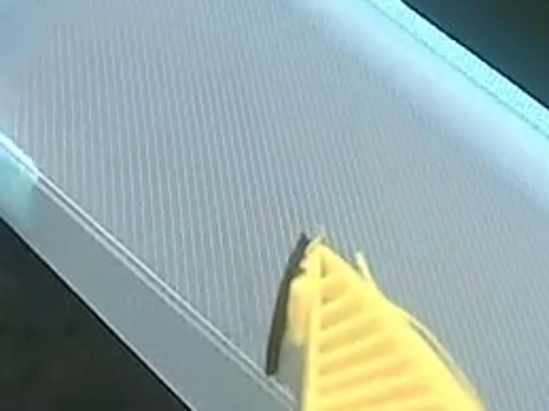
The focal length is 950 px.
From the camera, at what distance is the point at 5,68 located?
0.236 meters

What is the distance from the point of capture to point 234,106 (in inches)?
10.05

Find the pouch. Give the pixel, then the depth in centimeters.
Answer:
[285,136], 25.7 centimeters

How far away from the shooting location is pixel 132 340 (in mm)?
224

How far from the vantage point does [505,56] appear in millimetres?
327
